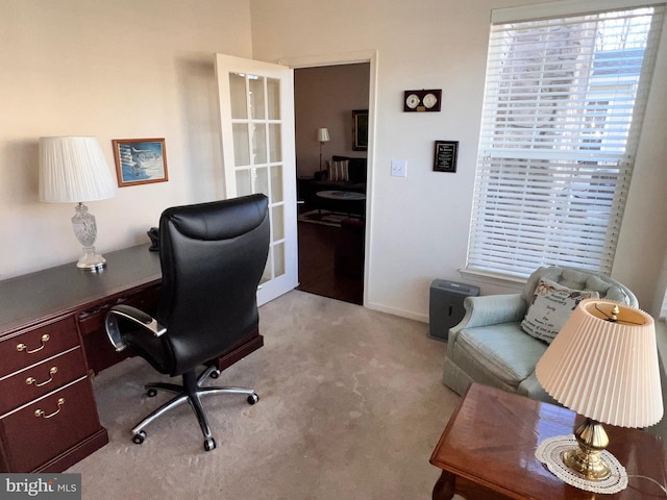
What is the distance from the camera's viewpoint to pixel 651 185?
227 cm

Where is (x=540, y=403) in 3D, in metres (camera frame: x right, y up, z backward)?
(0.74, -0.55, -1.43)

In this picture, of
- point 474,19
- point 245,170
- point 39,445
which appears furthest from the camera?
point 245,170

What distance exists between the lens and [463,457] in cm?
118

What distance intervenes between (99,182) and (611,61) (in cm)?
286

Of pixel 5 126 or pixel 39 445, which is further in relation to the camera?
pixel 5 126

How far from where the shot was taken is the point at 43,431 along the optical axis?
5.65 ft

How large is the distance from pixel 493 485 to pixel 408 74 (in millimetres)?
2555

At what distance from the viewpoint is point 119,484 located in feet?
5.70

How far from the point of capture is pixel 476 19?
2535mm

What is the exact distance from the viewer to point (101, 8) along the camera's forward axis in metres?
2.36

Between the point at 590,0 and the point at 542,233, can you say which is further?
the point at 542,233

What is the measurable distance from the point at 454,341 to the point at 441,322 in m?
0.64

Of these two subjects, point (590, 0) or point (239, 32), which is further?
point (239, 32)

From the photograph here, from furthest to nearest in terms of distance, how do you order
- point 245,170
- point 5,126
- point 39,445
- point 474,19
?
point 245,170 > point 474,19 > point 5,126 > point 39,445

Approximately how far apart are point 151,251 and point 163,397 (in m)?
0.90

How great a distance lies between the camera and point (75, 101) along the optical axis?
2305mm

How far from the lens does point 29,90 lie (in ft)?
6.89

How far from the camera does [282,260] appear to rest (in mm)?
3715

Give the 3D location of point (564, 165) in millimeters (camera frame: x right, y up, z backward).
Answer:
(1444, 531, -2521)

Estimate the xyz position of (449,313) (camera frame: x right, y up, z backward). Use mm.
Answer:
(823, -447, -2855)

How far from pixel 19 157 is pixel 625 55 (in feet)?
10.9

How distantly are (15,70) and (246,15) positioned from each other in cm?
188
